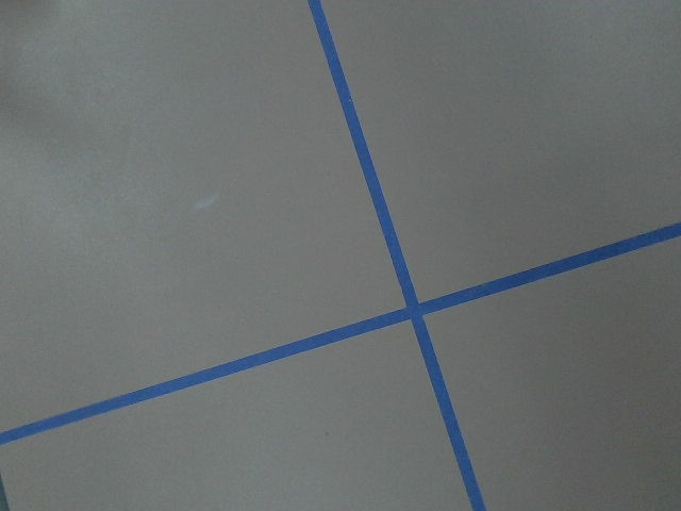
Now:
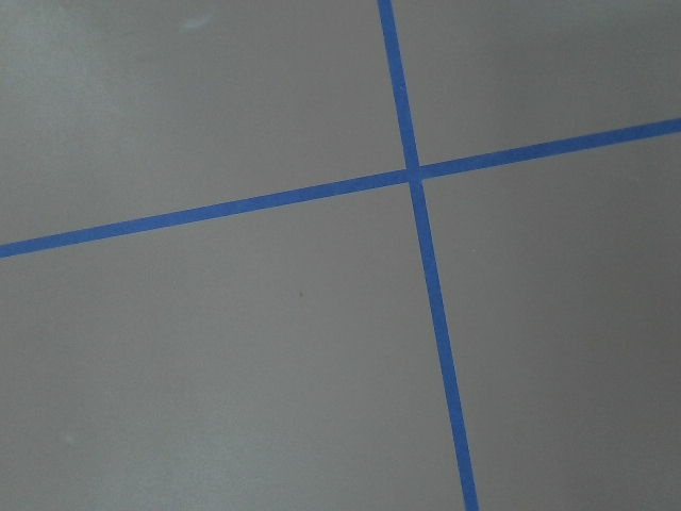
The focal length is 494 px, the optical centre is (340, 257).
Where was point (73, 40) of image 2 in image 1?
[103, 229]
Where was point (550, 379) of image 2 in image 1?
[573, 491]
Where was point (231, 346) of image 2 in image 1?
[268, 489]
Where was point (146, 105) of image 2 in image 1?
[170, 278]
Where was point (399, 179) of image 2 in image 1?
[402, 317]
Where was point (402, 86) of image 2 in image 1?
[393, 234]
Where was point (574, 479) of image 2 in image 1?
out of view
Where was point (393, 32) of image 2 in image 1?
[377, 189]
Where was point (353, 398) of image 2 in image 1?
out of view
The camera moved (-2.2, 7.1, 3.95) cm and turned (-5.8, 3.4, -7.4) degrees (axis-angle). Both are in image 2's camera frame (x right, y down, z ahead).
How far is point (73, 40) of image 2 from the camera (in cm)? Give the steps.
Same point in image 1: (103, 229)
Lens distortion: small
Corrected for the turn = (103, 229) rotated by (5.8, -3.4, 7.4) degrees = (71, 143)
Parallax in y = 143 - 40 = 103 px
Pixels from centre = 143 - 257 = -114 px
Depth = (focal length * move down - pixels from centre * move ahead) / parallax = (494 * 7.1 - (-114) * 3.95) / 103 = (3507.4 - (-450.3)) / 103 = 3957.7 / 103 = 38.4 cm
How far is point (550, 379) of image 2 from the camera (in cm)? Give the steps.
Same point in image 1: (573, 491)
Lens distortion: small
Corrected for the turn = (573, 491) rotated by (5.8, -3.4, 7.4) degrees = (503, 452)
Parallax in y = 452 - 379 = 73 px
Pixels from centre = 452 - 257 = 195 px
Depth = (focal length * move down - pixels from centre * move ahead) / parallax = (494 * 7.1 - 195 * 3.95) / 73 = (3507.4 - 770.25) / 73 = 2737.15 / 73 = 37.5 cm
